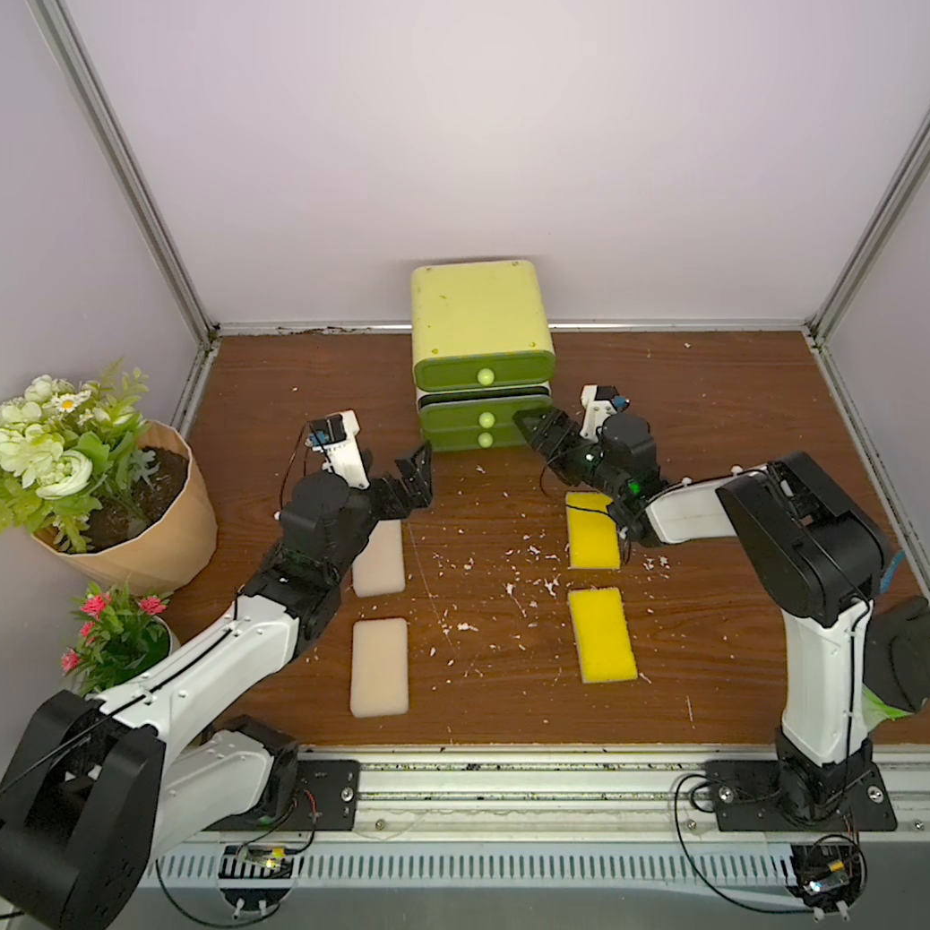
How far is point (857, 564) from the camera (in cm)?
54.5
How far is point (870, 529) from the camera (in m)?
0.555
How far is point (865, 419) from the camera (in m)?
1.155
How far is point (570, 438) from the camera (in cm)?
89.6
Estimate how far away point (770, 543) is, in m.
0.549
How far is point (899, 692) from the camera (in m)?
0.813
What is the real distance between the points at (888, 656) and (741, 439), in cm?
36.3
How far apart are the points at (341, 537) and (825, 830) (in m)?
0.629
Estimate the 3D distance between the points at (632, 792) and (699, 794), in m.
0.076
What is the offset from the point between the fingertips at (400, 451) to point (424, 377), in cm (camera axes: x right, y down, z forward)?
2.5, -9.6, 7.0
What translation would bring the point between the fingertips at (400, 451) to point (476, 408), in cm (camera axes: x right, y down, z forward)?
9.8, -5.2, 11.1
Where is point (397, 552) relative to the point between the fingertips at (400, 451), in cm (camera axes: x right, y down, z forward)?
-1.6, 15.4, 9.0
